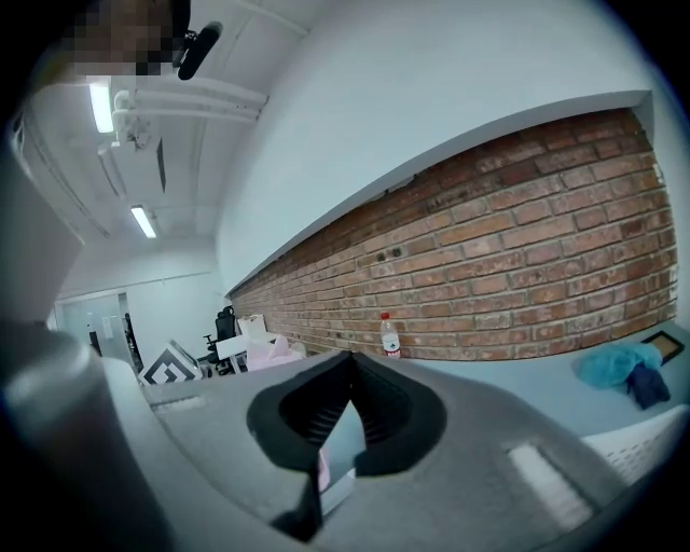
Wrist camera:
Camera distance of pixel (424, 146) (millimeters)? About 343 mm.
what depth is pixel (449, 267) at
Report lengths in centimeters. Maybe 48.0 cm.
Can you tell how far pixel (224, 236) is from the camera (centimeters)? 233.0 cm or so.
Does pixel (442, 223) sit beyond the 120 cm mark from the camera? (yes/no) no
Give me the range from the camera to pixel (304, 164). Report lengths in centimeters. Roughly 68.1 cm from the viewpoint.
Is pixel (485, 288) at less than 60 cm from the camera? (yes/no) yes
